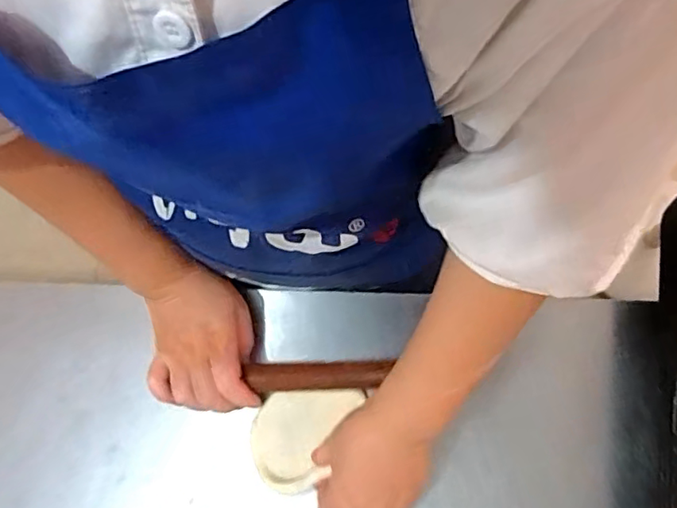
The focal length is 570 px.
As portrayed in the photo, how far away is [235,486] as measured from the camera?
1.770 feet

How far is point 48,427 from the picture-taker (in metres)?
0.562

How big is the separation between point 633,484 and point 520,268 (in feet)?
0.999

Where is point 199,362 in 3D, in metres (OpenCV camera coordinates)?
(-0.119, 0.097, 0.518)

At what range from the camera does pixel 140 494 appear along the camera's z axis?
1.769 feet

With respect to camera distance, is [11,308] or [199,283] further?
[11,308]

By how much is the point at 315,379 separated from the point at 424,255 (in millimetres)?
152

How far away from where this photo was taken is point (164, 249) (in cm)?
51.0

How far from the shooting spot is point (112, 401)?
1.873 feet

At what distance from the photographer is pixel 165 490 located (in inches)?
21.30

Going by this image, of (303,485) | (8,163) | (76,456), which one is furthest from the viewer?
(76,456)

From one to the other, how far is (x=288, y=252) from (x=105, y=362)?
255mm

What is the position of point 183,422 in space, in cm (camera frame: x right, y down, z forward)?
(-14.5, 16.3, 56.2)

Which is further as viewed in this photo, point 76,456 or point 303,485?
point 76,456

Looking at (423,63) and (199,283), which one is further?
(199,283)

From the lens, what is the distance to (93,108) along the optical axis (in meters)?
0.202

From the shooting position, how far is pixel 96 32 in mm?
218

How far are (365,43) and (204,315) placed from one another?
0.363m

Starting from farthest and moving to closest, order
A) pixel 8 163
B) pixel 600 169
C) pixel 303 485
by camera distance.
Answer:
pixel 303 485 → pixel 8 163 → pixel 600 169

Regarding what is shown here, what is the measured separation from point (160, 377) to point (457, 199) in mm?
335

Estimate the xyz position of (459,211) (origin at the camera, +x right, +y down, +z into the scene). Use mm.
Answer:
(72, -25, 326)

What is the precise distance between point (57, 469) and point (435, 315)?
38.9 cm

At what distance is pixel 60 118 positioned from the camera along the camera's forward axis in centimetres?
21.6
